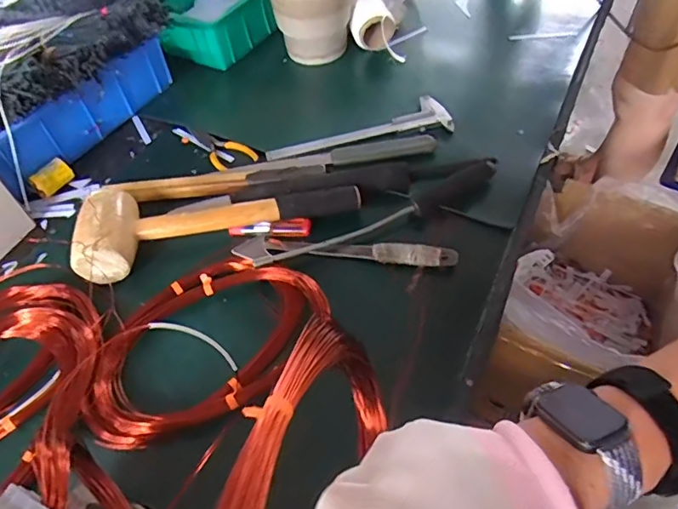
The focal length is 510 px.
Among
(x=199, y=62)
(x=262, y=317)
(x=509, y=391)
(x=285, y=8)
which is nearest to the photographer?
(x=262, y=317)

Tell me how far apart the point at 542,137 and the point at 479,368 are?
0.338 metres

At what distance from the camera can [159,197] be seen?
1.944ft

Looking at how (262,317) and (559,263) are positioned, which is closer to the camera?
(262,317)

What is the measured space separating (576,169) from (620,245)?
2.275ft

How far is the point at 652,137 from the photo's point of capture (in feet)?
4.273

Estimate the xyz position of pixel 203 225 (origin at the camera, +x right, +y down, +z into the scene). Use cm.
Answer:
(-14.1, -3.1, 53.1)

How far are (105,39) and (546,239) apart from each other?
0.960 metres

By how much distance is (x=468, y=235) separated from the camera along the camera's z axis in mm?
546

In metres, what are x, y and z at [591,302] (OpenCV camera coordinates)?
(0.548, 0.104, 1.108)

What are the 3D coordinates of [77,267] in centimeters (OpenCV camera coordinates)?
(-25.0, 1.3, 48.9)

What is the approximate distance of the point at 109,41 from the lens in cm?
62.3

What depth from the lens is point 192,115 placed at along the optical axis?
739 mm

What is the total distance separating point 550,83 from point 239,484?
679 mm

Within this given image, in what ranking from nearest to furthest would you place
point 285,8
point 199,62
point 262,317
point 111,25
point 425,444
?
point 425,444 < point 262,317 < point 111,25 < point 285,8 < point 199,62

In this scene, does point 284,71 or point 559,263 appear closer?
point 284,71

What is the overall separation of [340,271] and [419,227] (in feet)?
0.352

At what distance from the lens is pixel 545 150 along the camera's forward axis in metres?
0.609

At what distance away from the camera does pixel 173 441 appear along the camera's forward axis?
16.71 inches

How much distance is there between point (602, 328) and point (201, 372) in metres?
0.873

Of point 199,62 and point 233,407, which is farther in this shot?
point 199,62

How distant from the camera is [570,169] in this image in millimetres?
1707

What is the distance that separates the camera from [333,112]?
0.779 meters
